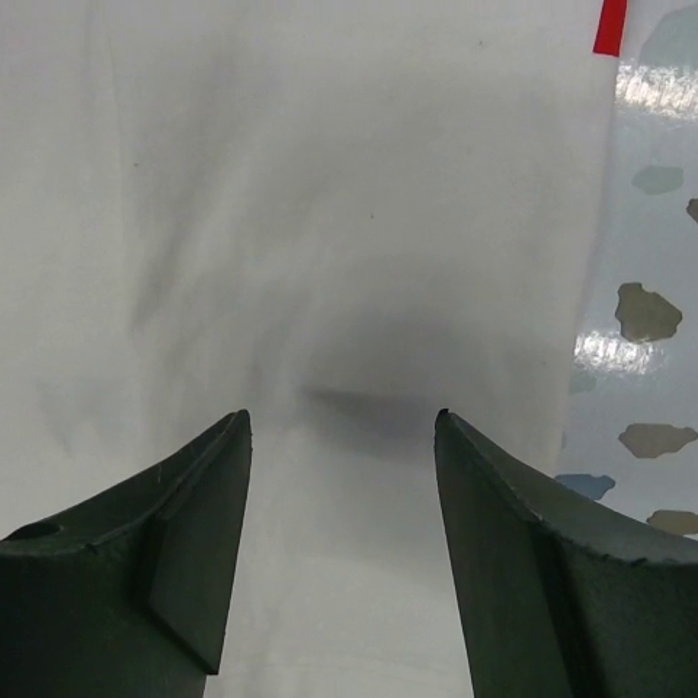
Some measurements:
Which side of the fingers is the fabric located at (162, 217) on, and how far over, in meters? 0.051 meters to the left
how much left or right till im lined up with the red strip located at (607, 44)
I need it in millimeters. 62 millimeters to the right
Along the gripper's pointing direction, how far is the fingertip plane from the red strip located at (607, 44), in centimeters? 5.9 centimeters
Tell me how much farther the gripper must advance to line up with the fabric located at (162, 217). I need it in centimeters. 5.3 centimeters
